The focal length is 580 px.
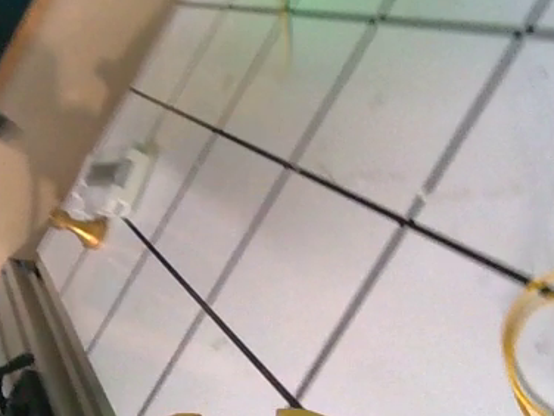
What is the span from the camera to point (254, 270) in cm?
33.6

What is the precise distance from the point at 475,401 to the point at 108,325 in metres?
0.292

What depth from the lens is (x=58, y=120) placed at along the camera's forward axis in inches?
25.24

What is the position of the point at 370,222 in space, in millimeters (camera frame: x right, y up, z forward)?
(45, -7, 291)

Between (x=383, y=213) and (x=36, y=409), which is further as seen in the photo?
(x=36, y=409)

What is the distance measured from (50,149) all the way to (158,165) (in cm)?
23.3

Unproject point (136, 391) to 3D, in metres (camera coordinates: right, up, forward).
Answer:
(-0.092, -0.120, 0.370)

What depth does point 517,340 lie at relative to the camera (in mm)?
217

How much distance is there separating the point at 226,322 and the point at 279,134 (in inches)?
4.87

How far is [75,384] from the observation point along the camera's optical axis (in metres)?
0.425

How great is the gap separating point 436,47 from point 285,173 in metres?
0.108

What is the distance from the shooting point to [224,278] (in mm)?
354

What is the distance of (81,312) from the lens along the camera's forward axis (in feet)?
1.544

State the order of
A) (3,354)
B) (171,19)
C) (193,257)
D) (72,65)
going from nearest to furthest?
(193,257) → (3,354) → (171,19) → (72,65)

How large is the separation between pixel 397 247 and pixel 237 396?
0.115 m

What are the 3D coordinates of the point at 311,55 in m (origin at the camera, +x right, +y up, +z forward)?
(0.022, 0.099, 0.388)

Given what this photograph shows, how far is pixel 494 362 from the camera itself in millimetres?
219

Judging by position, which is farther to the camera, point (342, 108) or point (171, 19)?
point (171, 19)

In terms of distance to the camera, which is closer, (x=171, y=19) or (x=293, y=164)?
(x=293, y=164)

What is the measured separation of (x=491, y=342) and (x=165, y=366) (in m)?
0.207

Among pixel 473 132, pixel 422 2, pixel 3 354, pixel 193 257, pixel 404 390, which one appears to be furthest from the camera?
pixel 3 354

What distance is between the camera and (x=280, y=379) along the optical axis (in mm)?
288

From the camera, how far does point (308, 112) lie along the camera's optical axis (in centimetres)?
36.3
